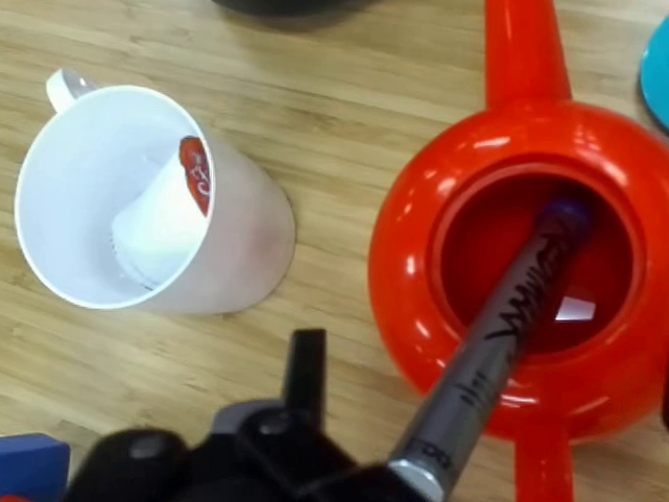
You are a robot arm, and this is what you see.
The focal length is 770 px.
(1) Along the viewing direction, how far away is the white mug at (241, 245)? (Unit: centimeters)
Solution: 26.2cm or so.
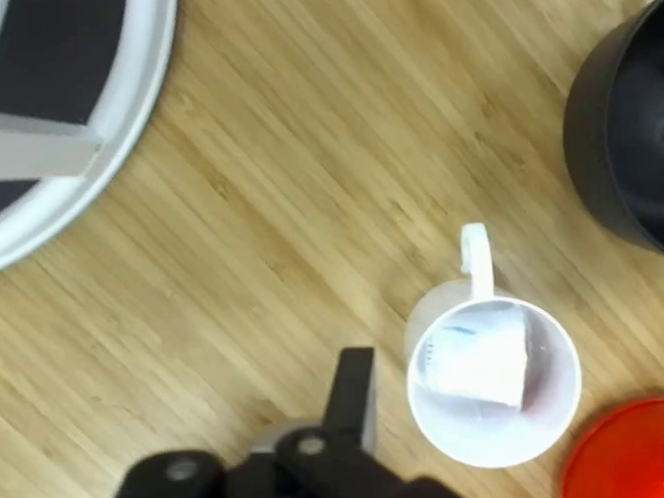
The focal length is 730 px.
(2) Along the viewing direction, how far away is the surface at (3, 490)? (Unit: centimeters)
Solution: 39.6cm or so.
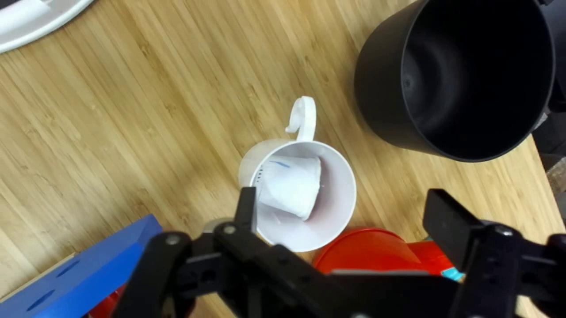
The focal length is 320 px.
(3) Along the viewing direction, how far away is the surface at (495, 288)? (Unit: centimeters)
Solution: 8.0cm or so.
